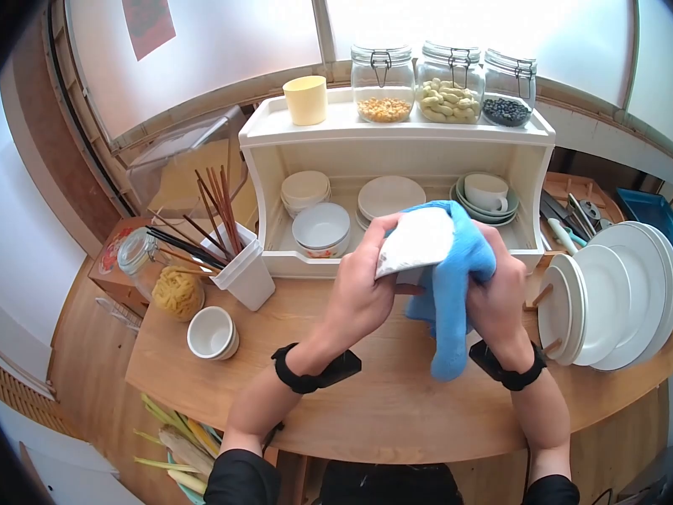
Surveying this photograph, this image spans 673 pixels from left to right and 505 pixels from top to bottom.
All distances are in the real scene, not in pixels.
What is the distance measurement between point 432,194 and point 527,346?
459 millimetres

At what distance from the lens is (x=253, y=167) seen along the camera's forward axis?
17.84 inches

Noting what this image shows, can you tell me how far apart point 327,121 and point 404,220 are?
0.283 metres

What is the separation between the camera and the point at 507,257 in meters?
0.204

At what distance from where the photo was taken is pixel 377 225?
248mm

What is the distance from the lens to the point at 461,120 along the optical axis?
0.350m

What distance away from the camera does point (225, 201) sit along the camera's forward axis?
411 mm

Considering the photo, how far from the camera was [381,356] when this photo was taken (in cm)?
40.2

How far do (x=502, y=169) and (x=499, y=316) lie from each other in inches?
19.32

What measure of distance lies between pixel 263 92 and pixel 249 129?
7.77 inches

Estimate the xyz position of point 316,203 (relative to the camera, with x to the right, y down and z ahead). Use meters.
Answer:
(-0.044, -0.104, 0.544)

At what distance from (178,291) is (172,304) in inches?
1.23

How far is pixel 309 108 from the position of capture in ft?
1.298

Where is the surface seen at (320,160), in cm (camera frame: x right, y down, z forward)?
(-4.1, -22.5, 60.6)

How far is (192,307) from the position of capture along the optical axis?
47.6 cm

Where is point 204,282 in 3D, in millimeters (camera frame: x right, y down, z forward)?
(-304, 69, 535)

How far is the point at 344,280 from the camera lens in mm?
242
